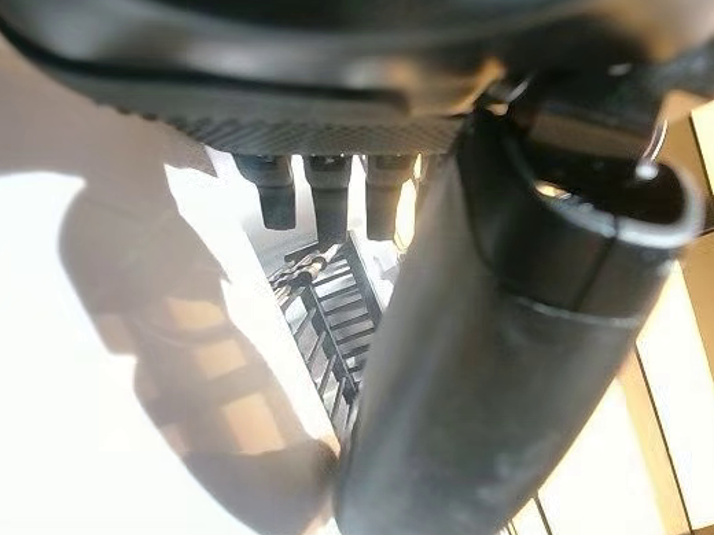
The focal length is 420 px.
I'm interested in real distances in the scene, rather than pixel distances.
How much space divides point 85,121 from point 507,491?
0.368 feet

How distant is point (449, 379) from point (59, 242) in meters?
0.07

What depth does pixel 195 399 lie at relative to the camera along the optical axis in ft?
0.31

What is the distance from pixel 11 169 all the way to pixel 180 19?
0.174 feet

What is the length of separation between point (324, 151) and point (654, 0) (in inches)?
2.13

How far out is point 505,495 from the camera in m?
0.07

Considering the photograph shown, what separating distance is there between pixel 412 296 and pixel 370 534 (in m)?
0.06

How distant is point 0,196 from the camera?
75mm

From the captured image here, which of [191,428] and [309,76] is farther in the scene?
[191,428]

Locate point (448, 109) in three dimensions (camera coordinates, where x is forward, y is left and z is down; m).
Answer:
(0.060, -0.013, -0.023)

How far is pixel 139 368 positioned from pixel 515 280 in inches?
2.97

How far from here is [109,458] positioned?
74mm

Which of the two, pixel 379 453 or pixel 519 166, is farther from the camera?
pixel 379 453

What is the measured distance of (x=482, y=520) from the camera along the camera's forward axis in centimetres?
6.9

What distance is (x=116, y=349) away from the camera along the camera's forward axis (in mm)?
83

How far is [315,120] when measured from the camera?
6.6 centimetres

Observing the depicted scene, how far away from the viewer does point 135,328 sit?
8.8 cm

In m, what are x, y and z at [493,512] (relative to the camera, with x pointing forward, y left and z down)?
(0.068, -0.023, 0.040)

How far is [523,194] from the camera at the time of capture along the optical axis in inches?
1.75

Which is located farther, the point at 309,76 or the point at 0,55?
the point at 0,55

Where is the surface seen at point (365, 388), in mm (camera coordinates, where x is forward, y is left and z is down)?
(71, -2, 21)
